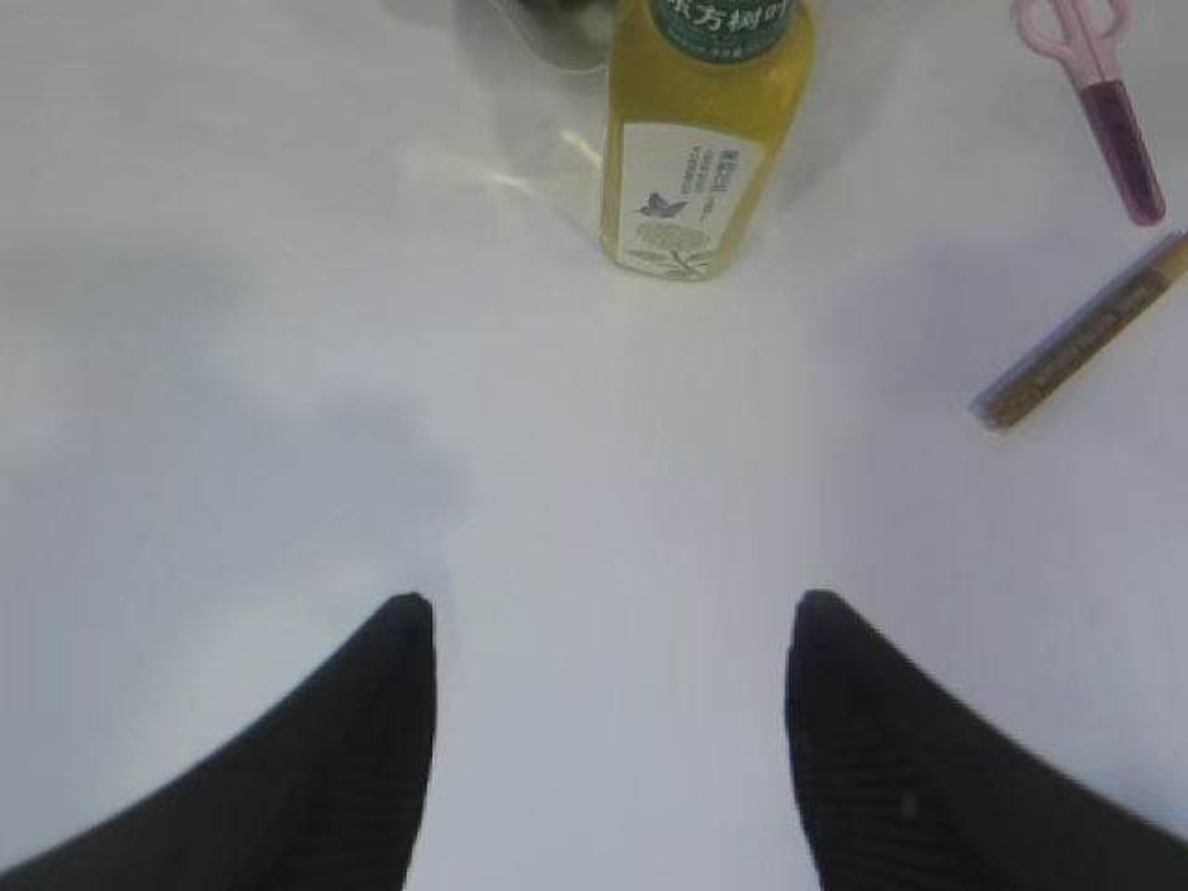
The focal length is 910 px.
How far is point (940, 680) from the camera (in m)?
0.359
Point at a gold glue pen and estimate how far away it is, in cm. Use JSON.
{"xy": [1088, 335], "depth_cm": 37.8}
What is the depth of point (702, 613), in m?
0.362
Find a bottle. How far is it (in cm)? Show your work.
Pixel: (706, 138)
Edges: (607, 133), (785, 143)
Span in the image = √((785 − 607)² + (143 − 133)²) = 178 px
Actual span ≈ 5.5 cm
Distance from the camera = focal length × actual span / span in the image = 910 × 5.5 / 178 = 28.1 cm
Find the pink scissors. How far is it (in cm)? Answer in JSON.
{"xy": [1103, 91], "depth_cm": 40.5}
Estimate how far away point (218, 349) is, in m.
0.378
